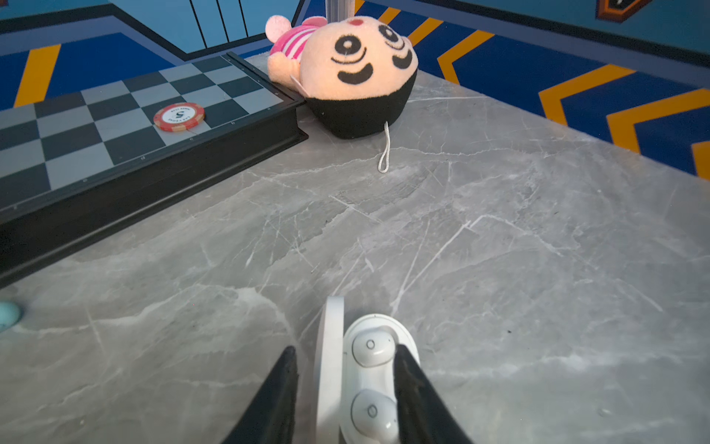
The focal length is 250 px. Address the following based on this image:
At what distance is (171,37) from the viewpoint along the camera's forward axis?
1.147ft

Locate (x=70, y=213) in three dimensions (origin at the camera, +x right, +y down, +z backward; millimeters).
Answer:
(-186, -2, -168)

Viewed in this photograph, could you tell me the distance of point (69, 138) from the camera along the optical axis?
0.198m

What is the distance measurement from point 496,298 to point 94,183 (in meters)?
0.282

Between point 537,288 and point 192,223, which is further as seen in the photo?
point 192,223

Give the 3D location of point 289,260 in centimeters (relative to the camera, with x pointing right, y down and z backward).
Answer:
(-4.1, 2.9, -17.9)

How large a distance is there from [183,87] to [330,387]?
293 mm

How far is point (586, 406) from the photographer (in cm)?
13.0

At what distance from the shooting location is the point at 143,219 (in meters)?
0.198

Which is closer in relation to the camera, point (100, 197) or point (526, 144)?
point (100, 197)

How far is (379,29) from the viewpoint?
21.9 cm

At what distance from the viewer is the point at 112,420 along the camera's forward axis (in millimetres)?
122

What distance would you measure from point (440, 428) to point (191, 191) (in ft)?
0.749

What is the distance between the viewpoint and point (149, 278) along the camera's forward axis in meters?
0.168

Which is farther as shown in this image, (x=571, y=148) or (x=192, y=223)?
(x=571, y=148)

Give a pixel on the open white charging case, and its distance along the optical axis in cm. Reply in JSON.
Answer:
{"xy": [367, 379], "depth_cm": 11.4}

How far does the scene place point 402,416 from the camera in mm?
86

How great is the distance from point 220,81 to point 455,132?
0.263 m
